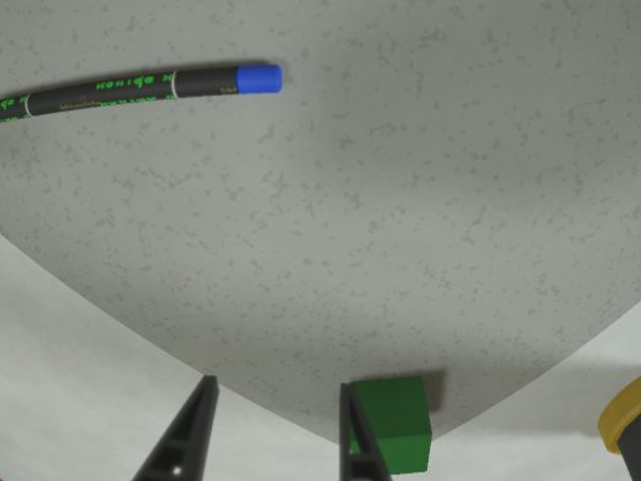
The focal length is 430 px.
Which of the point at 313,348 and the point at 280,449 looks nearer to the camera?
the point at 313,348

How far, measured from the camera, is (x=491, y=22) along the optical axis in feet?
0.417

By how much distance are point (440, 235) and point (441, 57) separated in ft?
0.236

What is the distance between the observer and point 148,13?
0.421ft

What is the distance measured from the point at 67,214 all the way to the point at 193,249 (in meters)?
0.063

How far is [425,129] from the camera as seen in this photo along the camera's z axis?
0.149 m

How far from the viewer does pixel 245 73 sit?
132 millimetres

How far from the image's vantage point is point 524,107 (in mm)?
142

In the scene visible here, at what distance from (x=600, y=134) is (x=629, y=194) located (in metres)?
0.036

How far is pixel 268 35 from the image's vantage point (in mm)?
133

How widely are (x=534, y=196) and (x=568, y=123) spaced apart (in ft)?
0.110

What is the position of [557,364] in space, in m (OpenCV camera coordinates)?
(0.136, 0.071, 0.214)

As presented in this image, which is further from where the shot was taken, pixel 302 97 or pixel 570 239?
pixel 570 239

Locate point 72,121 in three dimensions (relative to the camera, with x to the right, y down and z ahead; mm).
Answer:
(-100, -48, 149)

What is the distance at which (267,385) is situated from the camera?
0.225m

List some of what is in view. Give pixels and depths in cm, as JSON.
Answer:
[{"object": "cube", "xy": [398, 421], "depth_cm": 19.3}, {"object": "pen", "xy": [137, 91], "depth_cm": 13.4}]

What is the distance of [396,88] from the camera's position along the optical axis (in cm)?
14.2

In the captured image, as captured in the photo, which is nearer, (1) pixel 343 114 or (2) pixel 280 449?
(1) pixel 343 114
